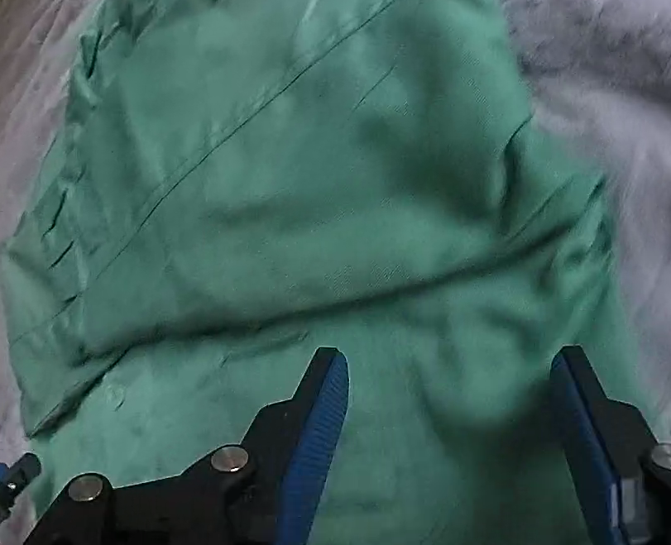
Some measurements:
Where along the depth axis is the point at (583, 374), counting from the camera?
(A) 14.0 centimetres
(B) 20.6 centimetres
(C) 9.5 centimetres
(C) 9.5 centimetres

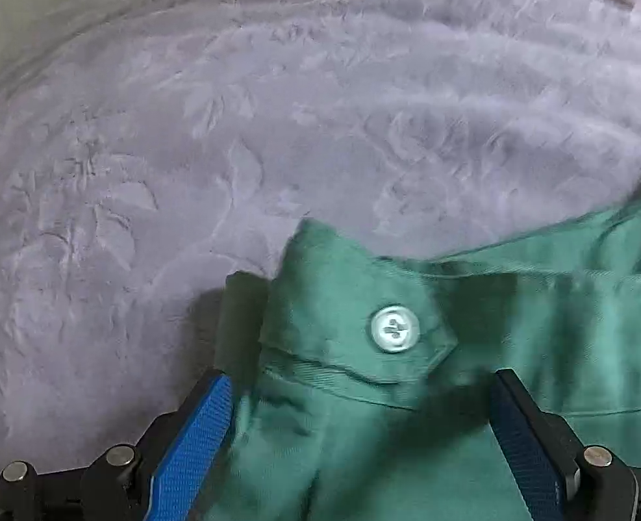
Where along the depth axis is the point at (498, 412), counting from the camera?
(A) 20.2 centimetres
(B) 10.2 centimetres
(B) 10.2 centimetres

